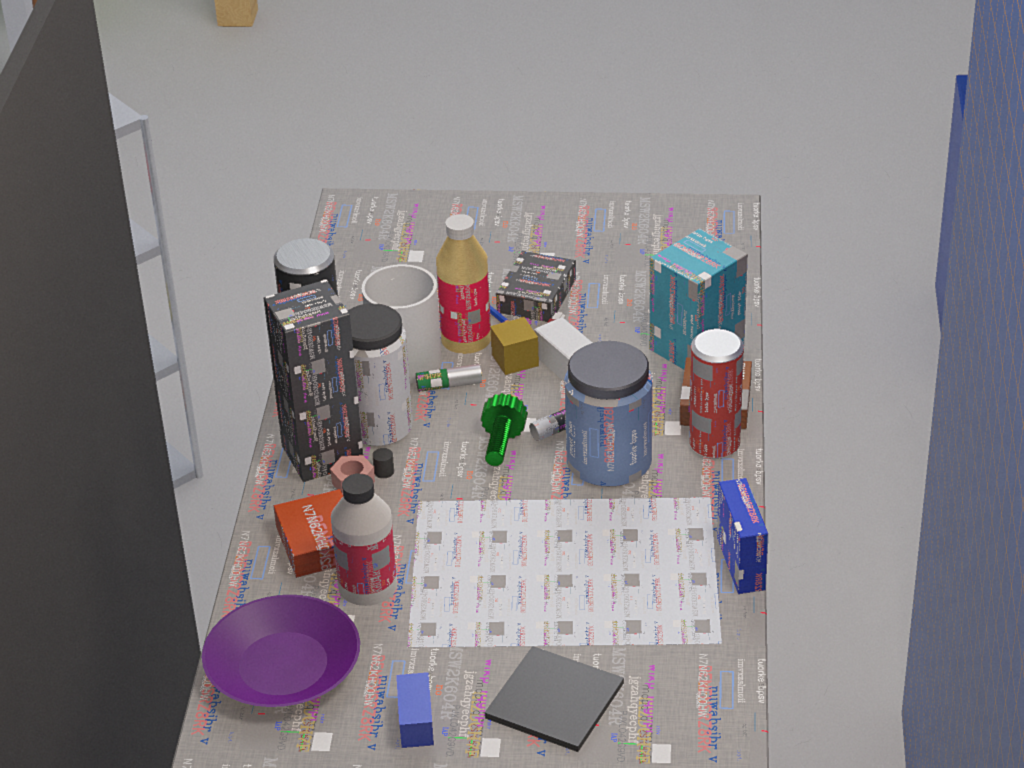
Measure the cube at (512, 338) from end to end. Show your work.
Physical size ≈ 5.6 cm
Endpoints: (508, 321), (521, 370)
Apparent size = √((521 - 508)² + (370 - 321)²) = 51 px
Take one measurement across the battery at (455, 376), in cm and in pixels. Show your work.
Physical size ≈ 7.1 cm
Endpoints: (416, 382), (481, 373)
Apparent size = √((481 - 416)² + (382 - 373)²) = 66 px
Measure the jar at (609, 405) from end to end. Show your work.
Physical size ≈ 14.8 cm
Endpoints: (609, 341), (609, 486)
Apparent size = 486 - 341 = 145 px
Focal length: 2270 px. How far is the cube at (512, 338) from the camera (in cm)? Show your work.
Distance from the camera = focal length · physical size / apparent size = 2270 · 5.6 / 51 = 249.3 cm
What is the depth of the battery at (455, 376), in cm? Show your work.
Distance from the camera = focal length · physical size / apparent size = 2270 · 7.1 / 66 = 244.2 cm
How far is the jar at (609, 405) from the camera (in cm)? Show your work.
Distance from the camera = focal length · physical size / apparent size = 2270 · 14.8 / 145 = 231.7 cm
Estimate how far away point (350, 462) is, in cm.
234.2
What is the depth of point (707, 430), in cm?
232.8
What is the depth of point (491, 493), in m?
2.323
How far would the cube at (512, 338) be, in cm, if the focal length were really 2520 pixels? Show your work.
Distance from the camera = focal length · physical size / apparent size = 2520 · 5.6 / 51 = 276.7 cm
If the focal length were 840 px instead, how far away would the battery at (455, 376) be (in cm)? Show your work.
Distance from the camera = focal length · physical size / apparent size = 840 · 7.1 / 66 = 90.4 cm
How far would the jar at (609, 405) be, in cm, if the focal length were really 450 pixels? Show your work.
Distance from the camera = focal length · physical size / apparent size = 450 · 14.8 / 145 = 45.9 cm
